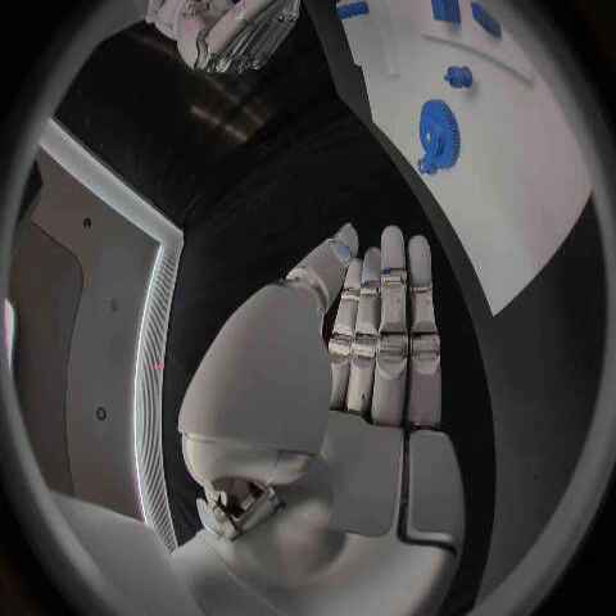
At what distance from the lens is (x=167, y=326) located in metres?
1.366

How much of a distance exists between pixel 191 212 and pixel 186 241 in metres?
0.275

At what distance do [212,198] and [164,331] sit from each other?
117.4cm

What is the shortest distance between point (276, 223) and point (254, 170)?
0.688 metres

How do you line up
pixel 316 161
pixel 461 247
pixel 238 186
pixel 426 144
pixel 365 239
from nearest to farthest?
pixel 426 144
pixel 461 247
pixel 365 239
pixel 316 161
pixel 238 186

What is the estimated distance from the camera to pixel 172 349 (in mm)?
1251

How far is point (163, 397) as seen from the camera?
3.911 ft

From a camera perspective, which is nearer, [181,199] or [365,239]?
[365,239]

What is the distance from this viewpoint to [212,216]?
143.0 cm

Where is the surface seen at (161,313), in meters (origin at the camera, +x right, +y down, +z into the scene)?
(-1.462, 0.037, 1.339)

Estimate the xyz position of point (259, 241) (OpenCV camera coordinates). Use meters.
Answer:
(-0.310, -0.331, 1.016)

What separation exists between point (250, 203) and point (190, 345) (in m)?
0.972

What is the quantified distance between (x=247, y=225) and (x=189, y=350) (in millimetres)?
866

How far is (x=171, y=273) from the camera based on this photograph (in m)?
1.501

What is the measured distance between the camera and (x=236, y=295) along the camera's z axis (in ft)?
3.281

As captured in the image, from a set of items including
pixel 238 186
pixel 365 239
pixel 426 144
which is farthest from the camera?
pixel 238 186

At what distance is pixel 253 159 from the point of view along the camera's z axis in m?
1.297

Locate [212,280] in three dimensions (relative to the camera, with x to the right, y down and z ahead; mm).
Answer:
(-722, -170, 1162)

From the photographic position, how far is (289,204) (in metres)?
0.982

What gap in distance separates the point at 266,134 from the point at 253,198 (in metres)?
0.500

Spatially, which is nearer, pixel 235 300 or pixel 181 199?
pixel 235 300

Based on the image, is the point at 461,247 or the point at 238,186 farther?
the point at 238,186

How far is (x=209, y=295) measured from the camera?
1.133m
